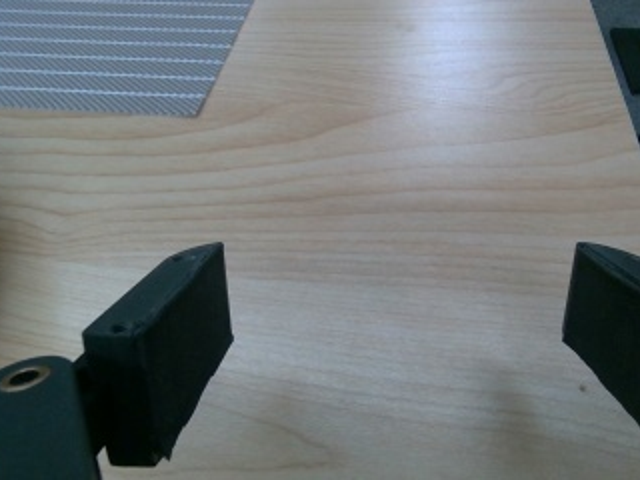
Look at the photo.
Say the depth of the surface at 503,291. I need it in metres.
~0.131m

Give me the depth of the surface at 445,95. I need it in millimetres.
~183mm

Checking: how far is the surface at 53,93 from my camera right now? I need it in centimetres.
~20.9cm

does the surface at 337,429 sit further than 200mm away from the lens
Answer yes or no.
no

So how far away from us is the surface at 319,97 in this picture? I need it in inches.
~7.5in

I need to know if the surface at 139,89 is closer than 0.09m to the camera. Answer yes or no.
no

